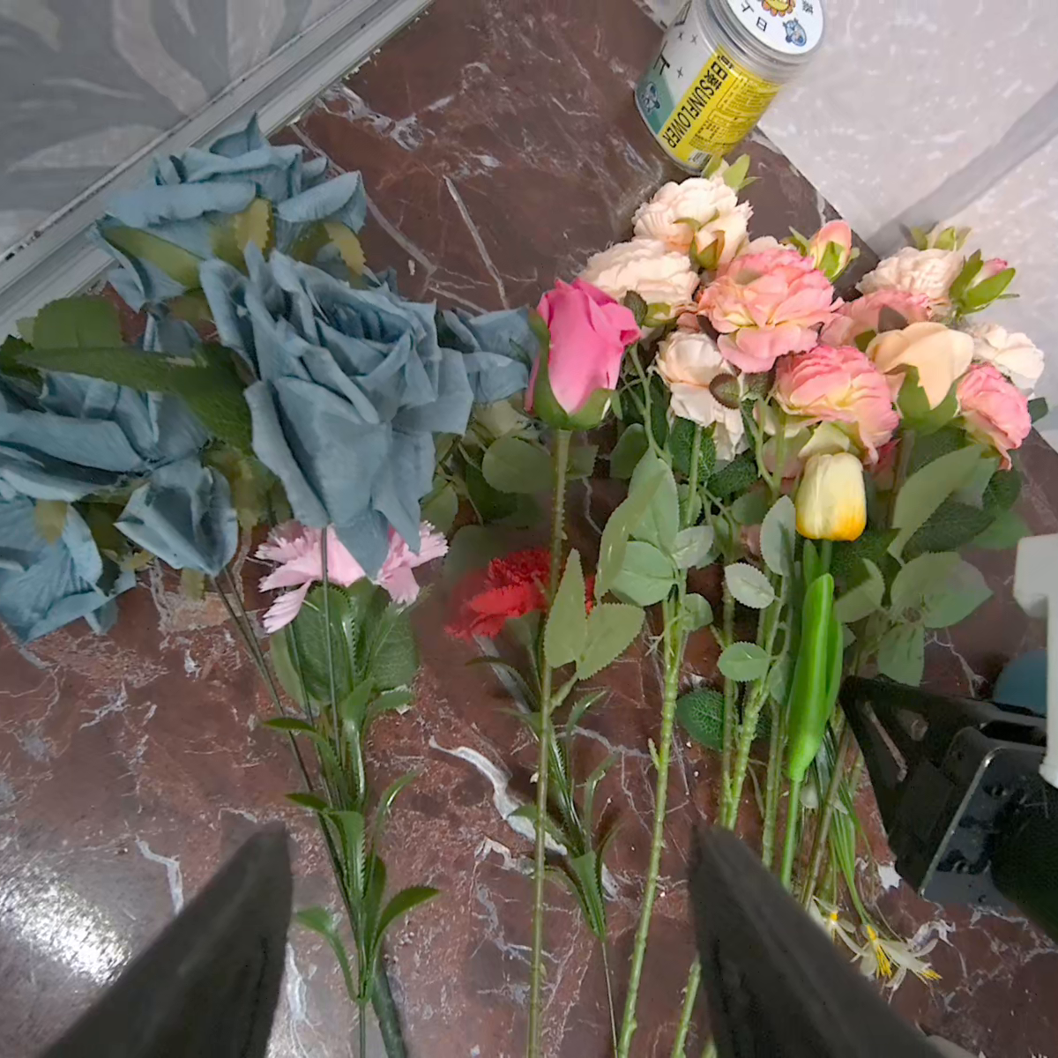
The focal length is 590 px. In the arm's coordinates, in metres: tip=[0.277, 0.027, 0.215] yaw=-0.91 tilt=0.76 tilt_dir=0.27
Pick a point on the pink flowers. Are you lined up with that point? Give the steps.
Pink flowers: at (802, 365)
Where the gripper would land, going straight down: (363, 748)
Gap right in the picture ≈ 0.217 m
Gap up in the picture ≈ 0.175 m
Picture right, in the arm's axes = (cos(yaw), sin(yaw)) = (cos(-0.91), sin(-0.91)) = (0.614, -0.790)
Picture up, in the arm's axes = (-sin(yaw), cos(yaw)) = (0.790, 0.614)
Move = gap right × picture right + gap up × picture up = 0.217 × (0.614, -0.790) + 0.175 × (0.790, 0.614) = (0.271, -0.064) m
Goal = tip + move = (0.277, 0.027) + (0.271, -0.064) = (0.548, -0.037) m
Distance to move = √(0.271² + (-0.064)²) = 0.278 m
Lined up (within 0.02 m)? 0.278 ≥ 0.02, so no
